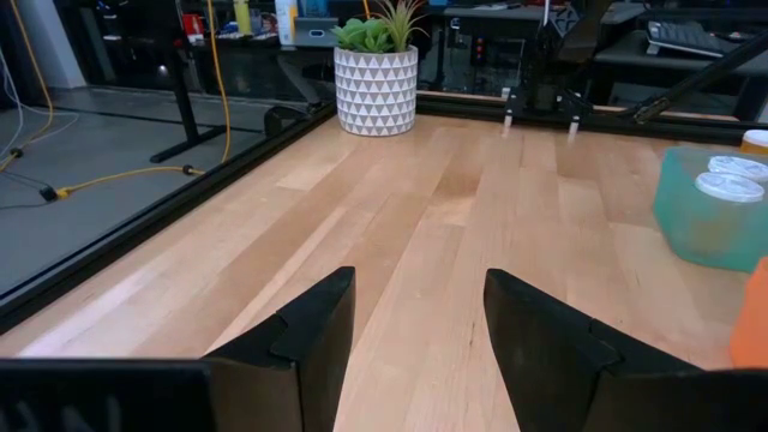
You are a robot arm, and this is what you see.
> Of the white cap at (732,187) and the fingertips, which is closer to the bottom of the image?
the fingertips
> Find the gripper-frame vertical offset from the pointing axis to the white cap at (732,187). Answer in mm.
down by 29 mm
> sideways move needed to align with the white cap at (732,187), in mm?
right by 277 mm
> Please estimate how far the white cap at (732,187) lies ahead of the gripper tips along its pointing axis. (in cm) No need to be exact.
21 cm
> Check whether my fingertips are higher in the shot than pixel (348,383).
yes
